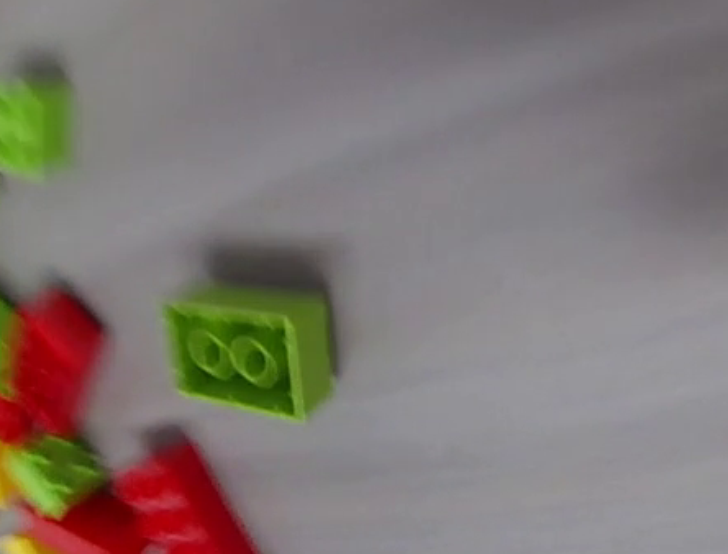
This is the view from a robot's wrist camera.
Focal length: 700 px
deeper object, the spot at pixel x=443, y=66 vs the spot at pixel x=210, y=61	spot at pixel x=210, y=61
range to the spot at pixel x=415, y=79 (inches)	6.7
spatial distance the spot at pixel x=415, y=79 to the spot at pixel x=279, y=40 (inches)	1.7
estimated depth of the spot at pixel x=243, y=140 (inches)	7.9
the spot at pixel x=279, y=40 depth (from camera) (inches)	7.3
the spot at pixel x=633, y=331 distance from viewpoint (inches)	6.5
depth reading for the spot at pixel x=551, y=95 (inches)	6.2
